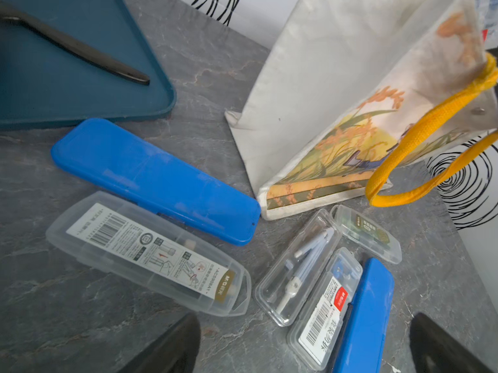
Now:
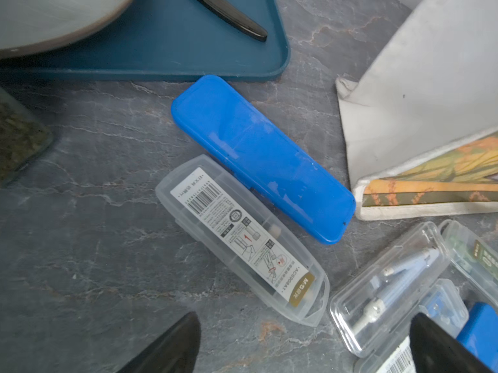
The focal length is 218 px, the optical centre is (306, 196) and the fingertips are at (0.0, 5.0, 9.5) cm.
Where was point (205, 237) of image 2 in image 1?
[116, 265]
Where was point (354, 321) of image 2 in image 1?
[279, 301]
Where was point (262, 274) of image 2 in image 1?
[184, 283]
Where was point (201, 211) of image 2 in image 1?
[107, 242]
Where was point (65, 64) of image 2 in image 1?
out of view
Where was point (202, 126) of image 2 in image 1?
[93, 165]
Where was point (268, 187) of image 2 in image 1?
[176, 208]
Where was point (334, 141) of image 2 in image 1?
[233, 161]
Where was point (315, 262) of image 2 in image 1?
[233, 261]
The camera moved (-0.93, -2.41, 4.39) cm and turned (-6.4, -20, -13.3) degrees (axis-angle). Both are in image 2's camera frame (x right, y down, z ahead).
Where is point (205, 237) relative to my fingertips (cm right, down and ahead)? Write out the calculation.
Same point in image 1: (116, 265)
Lens distortion: small
Without the rotation = (116, 265) rotated by (6.4, 20, 13.3) degrees = (218, 200)
Shift in y = 200 − 237 = -37 px
Pixels from centre = 200 − 196 = 4 px
Depth = (focal length × move down − pixels from centre × move ahead) / shift = (218 × (-2.41) − 4 × 4.39) / (-37) = (-525.38 − 17.56) / (-37) = -542.94 / (-37) = 14.7 cm
Right of the camera ≈ -6.8 cm
Down from the camera ≈ 2.6 cm
Offset = (right, down, depth) − fingertips = (-6.8, 2.6, 14.7) − (0.0, 5.0, 9.5) = (-6.8, -2.4, 5.2) cm
Between the fingers? no
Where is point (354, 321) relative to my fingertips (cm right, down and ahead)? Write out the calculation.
Same point in image 1: (279, 301)
Lens distortion: small
Without the rotation = (279, 301) rotated by (6.4, 20, 13.3) degrees = (335, 273)
Shift in y = 273 − 321 = -48 px
Pixels from centre = 273 − 196 = 77 px
Depth = (focal length × move down − pixels from centre × move ahead) / shift = (218 × (-2.41) − 77 × 4.39) / (-48) = (-525.38 − 338.03) / (-48) = -863.41 / (-48) = 18.0 cm
Right of the camera ≈ 4.0 cm
Down from the camera ≈ 9.7 cm
Offset = (right, down, depth) − fingertips = (4.0, 9.7, 18.0) − (0.0, 5.0, 9.5) = (4.0, 4.7, 8.5) cm
Between the fingers? no
